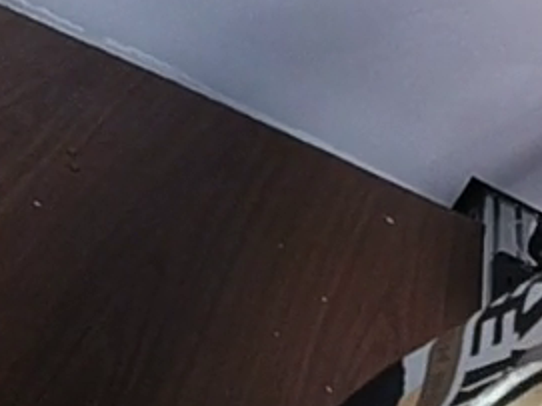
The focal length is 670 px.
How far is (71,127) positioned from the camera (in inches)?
23.86

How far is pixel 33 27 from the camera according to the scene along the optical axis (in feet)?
2.332

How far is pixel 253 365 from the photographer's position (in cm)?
47.3

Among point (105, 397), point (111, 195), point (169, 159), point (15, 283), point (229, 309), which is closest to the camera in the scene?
point (105, 397)

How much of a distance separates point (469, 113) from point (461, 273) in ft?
0.616

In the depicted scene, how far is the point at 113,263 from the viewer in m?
0.502

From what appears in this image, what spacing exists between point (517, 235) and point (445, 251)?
0.114 meters

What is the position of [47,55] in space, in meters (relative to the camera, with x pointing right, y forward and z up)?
(-0.238, 0.676, 0.154)

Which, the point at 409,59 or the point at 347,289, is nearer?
the point at 347,289

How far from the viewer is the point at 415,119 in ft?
2.393

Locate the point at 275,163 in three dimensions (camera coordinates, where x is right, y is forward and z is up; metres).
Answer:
(0.004, 0.668, 0.039)

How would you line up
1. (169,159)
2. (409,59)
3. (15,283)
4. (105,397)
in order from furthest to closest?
(409,59) → (169,159) → (15,283) → (105,397)

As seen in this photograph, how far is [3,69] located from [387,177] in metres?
0.442

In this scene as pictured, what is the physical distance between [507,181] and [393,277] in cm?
23.5

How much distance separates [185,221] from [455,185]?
34.8cm

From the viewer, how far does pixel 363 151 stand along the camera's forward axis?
767 millimetres

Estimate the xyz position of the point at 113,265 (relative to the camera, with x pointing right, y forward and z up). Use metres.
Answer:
(-0.120, 0.500, -0.046)

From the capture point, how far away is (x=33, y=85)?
63.3 cm

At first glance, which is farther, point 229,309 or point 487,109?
point 487,109

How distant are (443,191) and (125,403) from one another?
481 mm

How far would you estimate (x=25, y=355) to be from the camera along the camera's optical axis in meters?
0.418

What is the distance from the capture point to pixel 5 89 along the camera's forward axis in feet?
2.010

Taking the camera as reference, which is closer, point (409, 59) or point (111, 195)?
point (111, 195)
